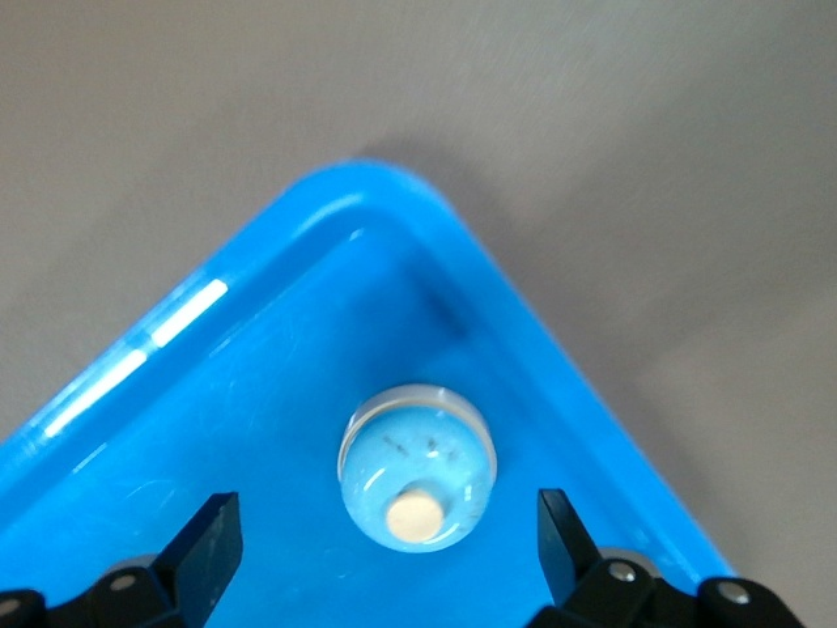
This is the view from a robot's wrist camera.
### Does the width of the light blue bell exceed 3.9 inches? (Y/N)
N

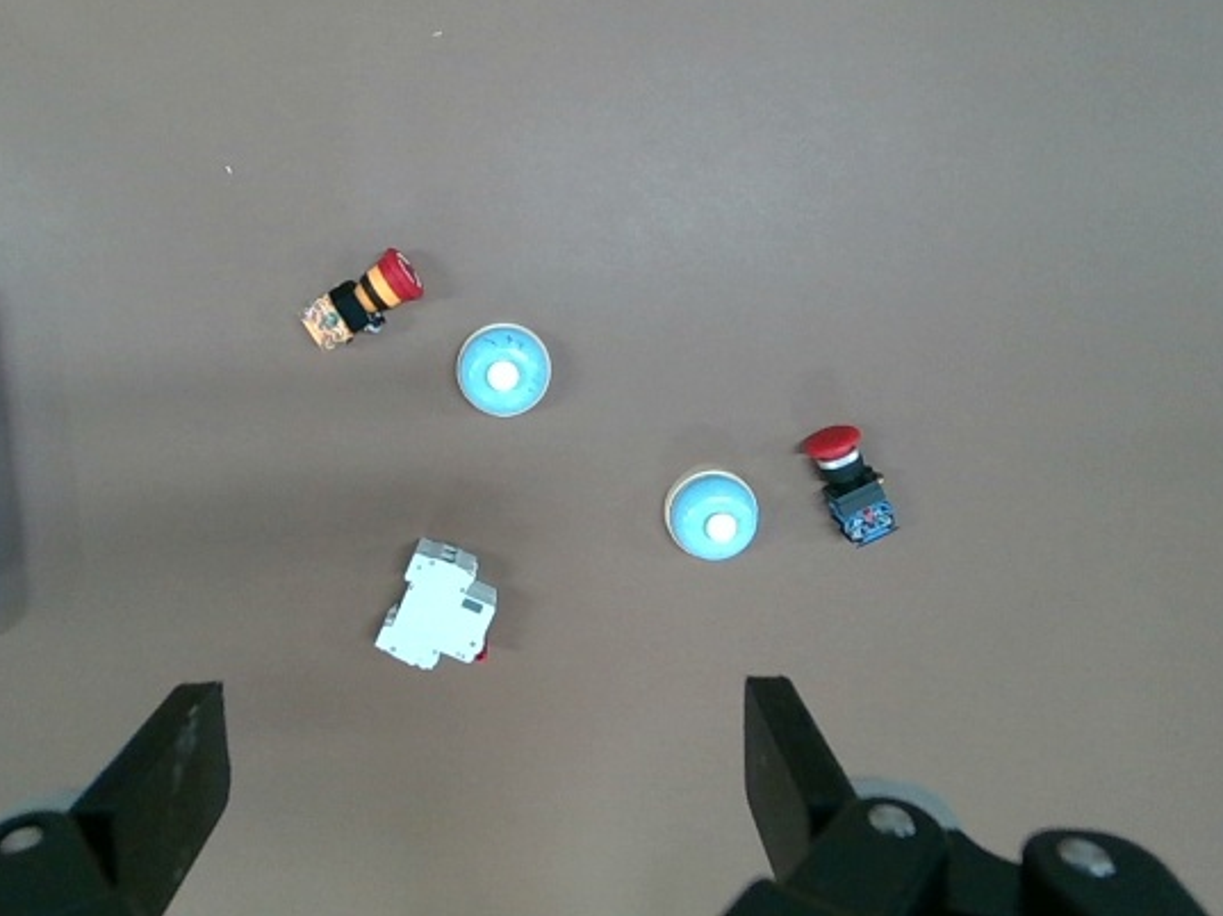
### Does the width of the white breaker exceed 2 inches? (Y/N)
Y

